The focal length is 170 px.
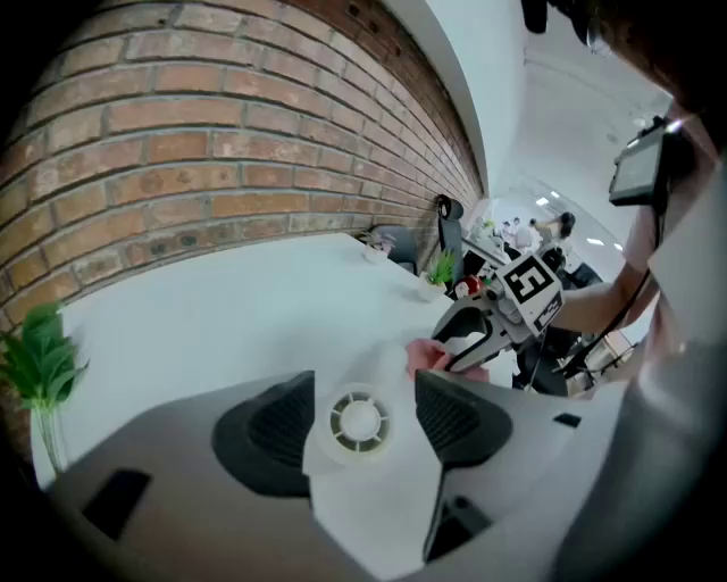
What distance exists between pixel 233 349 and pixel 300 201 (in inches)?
14.51

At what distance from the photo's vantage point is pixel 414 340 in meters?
0.24

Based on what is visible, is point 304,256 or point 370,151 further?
point 370,151

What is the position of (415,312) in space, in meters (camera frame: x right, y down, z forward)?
(0.099, 0.045, 0.320)

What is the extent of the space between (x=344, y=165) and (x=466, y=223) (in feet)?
8.02

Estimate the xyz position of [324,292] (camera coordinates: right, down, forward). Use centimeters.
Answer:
(-7.0, 0.7, 29.8)

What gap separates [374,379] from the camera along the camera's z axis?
0.641 feet

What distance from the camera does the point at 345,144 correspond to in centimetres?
37.5

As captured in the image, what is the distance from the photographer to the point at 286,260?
0.34m

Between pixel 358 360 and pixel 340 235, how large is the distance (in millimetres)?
429

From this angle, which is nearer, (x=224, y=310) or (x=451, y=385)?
(x=451, y=385)

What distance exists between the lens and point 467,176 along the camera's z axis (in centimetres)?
124.5

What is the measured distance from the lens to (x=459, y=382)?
6.5cm

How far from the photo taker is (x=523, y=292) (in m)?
0.17

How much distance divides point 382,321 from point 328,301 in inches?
3.73

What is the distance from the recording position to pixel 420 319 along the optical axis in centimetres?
30.7

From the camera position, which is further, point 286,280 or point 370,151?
point 370,151
